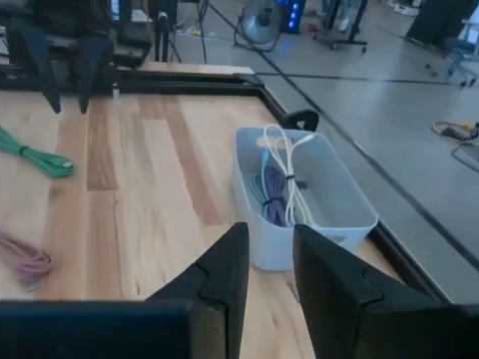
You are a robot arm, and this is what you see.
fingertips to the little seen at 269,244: 23.8 cm
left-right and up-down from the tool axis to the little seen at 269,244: 2.0 cm to the right and 12.8 cm down
